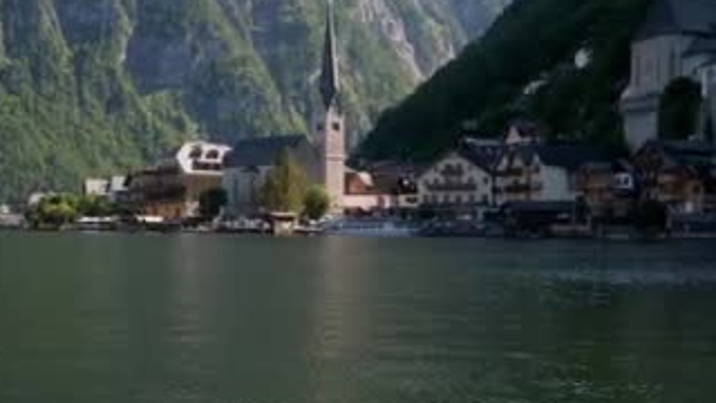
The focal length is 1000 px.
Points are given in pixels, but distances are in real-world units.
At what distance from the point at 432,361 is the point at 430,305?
48.1ft

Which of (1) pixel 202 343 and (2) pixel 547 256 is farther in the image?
(2) pixel 547 256

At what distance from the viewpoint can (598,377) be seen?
82.9 ft

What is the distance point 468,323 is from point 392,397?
13.9m

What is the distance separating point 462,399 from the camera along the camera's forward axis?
21683 mm

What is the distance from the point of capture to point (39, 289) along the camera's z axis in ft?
155

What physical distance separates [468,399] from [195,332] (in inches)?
515

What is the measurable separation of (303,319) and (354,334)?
4470 millimetres

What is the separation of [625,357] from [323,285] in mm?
24920

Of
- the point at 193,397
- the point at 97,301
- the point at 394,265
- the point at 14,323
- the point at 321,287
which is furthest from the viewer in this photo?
the point at 394,265

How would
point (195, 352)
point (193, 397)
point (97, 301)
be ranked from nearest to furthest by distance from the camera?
1. point (193, 397)
2. point (195, 352)
3. point (97, 301)

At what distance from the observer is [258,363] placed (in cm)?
2611

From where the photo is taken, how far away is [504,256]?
7735 cm

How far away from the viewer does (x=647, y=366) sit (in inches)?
1058

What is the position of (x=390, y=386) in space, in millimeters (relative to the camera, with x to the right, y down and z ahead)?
(746, 4279, 23131)

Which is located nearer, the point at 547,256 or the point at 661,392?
the point at 661,392

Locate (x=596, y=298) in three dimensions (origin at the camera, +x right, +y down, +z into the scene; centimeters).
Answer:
(1010, 420, 4379)

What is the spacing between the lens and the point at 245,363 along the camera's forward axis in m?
26.1

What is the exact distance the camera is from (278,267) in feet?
219

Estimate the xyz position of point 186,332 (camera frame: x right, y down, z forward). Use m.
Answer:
(-5.61, 4.29, 32.26)

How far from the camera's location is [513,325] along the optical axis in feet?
114

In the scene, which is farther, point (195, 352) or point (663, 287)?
point (663, 287)

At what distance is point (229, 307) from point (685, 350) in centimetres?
1797
